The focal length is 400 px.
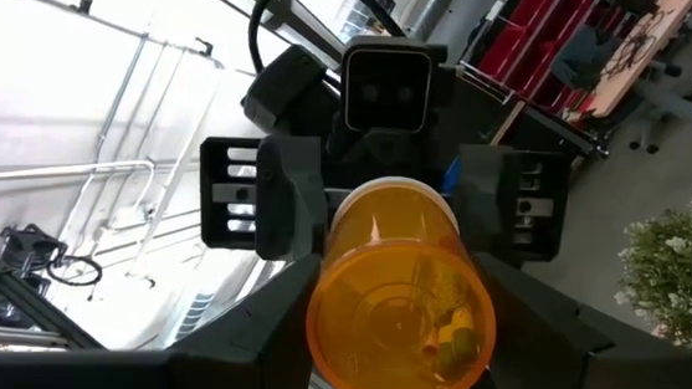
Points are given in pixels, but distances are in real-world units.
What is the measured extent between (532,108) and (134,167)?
3.52 meters

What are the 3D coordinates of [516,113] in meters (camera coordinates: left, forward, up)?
(-1.658, 3.877, 0.785)

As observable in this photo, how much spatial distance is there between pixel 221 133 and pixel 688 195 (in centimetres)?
348.1

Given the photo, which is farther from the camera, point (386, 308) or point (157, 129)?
point (157, 129)

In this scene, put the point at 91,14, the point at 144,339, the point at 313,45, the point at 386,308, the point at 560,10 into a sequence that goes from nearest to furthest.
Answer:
the point at 386,308 → the point at 91,14 → the point at 313,45 → the point at 560,10 → the point at 144,339

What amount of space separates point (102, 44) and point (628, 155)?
391.7 cm

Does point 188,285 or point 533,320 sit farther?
point 188,285

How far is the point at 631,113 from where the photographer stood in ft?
11.55

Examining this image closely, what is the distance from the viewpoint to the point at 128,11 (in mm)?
2241

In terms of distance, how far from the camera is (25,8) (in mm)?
1813

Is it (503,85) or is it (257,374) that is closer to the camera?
(257,374)

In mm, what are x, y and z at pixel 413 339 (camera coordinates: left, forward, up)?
(-13, 80, -29)

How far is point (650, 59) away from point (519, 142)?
6.949 feet

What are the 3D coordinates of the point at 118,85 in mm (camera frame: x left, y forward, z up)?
(1402, 2486, 673)

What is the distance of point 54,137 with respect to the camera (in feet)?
7.59

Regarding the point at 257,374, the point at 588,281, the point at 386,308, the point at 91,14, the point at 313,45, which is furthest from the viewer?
the point at 588,281

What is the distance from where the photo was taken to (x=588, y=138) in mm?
3754

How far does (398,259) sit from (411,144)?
0.484 ft

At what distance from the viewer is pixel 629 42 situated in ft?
7.43

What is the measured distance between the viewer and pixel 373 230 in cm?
8.7

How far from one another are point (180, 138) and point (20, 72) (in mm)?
1340

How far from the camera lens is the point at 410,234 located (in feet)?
0.27

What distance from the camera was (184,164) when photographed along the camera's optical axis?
135.35 inches
